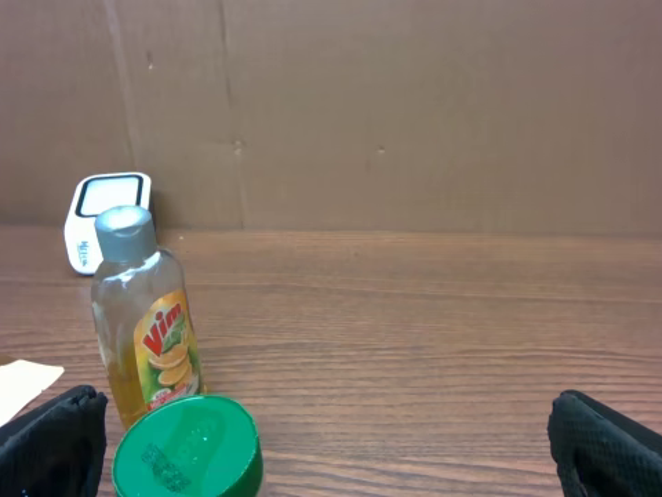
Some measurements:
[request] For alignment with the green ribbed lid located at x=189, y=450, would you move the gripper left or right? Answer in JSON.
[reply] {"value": "left"}
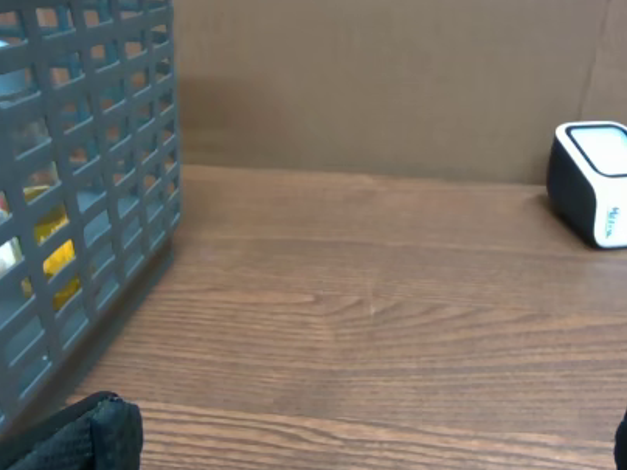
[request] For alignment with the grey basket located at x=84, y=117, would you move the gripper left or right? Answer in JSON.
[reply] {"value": "left"}
